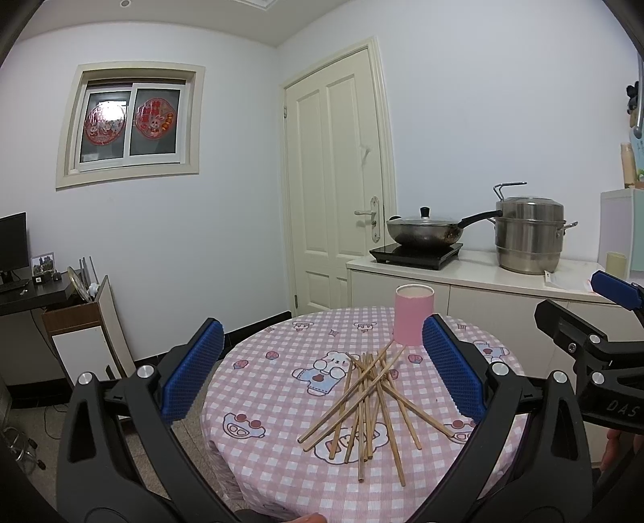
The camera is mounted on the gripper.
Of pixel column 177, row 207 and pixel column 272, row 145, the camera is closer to pixel column 177, row 207.
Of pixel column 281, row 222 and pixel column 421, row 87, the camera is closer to pixel column 421, row 87.
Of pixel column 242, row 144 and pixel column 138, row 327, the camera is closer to pixel column 138, row 327.
